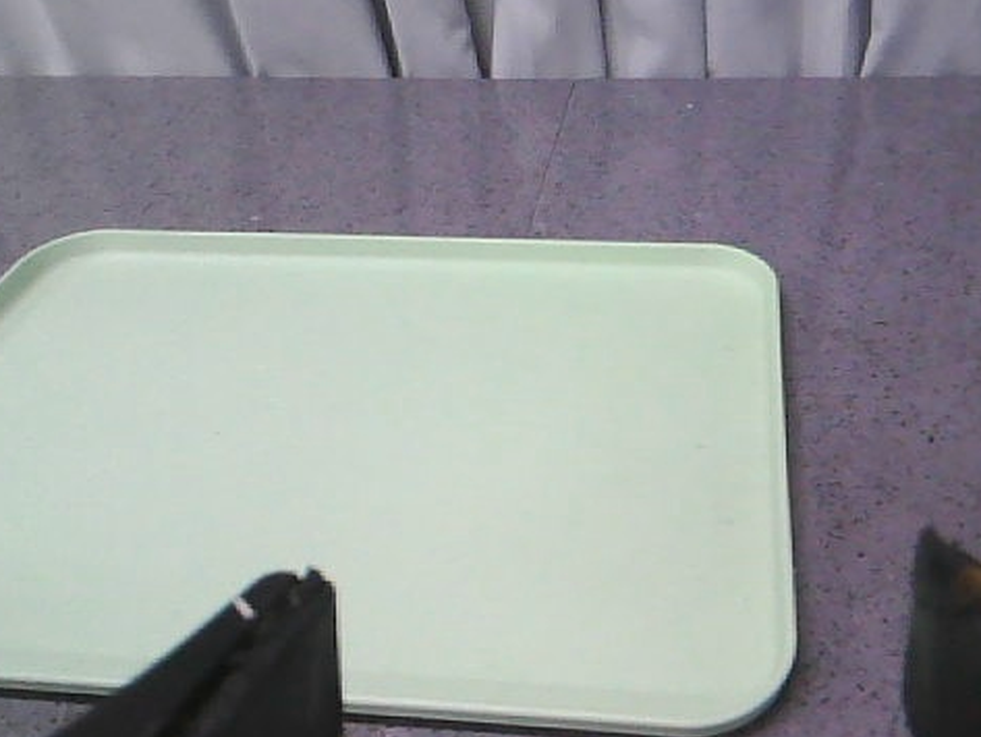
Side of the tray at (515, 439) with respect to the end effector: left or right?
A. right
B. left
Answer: B. left
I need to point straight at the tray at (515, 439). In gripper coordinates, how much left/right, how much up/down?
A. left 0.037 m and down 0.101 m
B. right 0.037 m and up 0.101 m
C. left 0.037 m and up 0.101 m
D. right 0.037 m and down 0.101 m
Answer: A. left 0.037 m and down 0.101 m
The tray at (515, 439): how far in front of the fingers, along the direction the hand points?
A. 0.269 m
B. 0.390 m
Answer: A. 0.269 m
